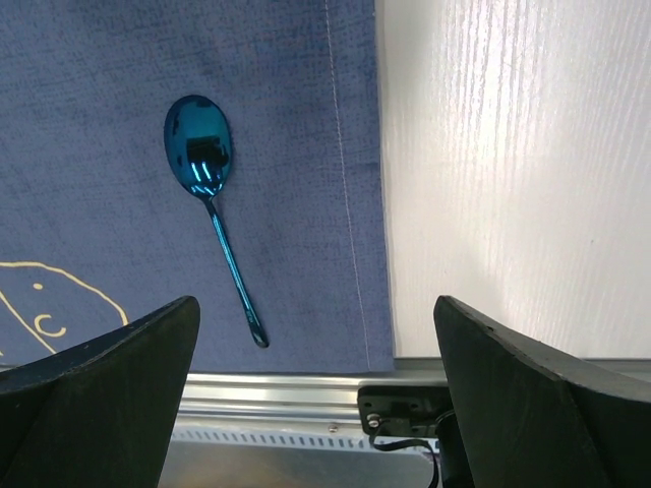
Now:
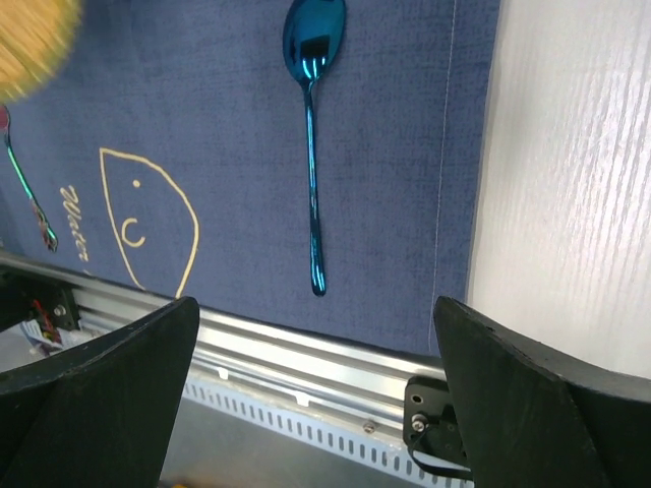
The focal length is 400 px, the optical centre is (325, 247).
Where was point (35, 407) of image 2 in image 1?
on the gripper
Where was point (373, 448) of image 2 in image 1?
[340, 439]
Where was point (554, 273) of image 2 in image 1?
hidden
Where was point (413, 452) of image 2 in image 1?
[375, 439]
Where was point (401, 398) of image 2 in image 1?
[355, 403]
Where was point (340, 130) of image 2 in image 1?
[250, 226]
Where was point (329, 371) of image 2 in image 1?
[287, 396]
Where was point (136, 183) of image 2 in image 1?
[38, 286]
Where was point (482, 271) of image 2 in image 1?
[402, 311]
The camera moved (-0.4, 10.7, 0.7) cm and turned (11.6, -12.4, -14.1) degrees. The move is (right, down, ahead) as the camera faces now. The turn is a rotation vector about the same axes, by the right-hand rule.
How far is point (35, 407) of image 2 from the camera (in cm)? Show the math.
Same point in image 1: it moves with the camera, so can't triangulate
Depth ≈ 6.5 cm
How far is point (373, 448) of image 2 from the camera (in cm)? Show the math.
Same point in image 1: (340, 439)
Lens distortion: small
With the camera's turn undone = (340, 439) rotated by (-11.6, 12.4, 14.1) degrees = (370, 565)
Shift in y = 565 - 448 = 117 px
Pixels from centre = 565 - 247 = 318 px
Depth = (focal length · move down - pixels from centre · move ahead) / shift = (400 · 10.7 - 318 · 0.7) / 117 = (4280 - 222.6) / 117 = 4057.4 / 117 = 34.7 cm
